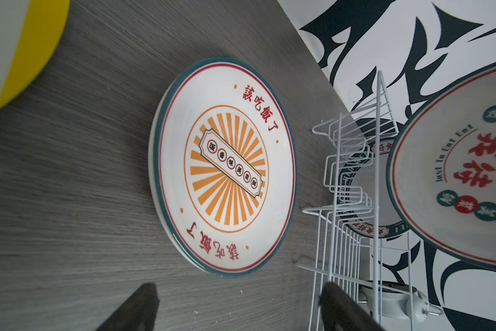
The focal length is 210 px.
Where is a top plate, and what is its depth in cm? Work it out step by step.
Location: (456, 163)
Edges: (456, 81), (456, 256)
Apparent span = 256 - 81 = 175 px
Real span ~ 18.8 cm
Distance from the camera = focal length * real span / apparent span = 210 * 18.8 / 175 = 22.6 cm
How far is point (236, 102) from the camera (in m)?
0.231
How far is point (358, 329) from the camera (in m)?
0.064
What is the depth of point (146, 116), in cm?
17.2
